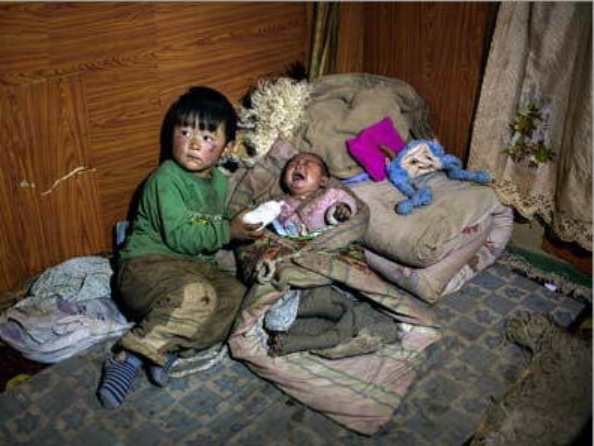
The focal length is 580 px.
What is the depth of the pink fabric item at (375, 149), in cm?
284.0
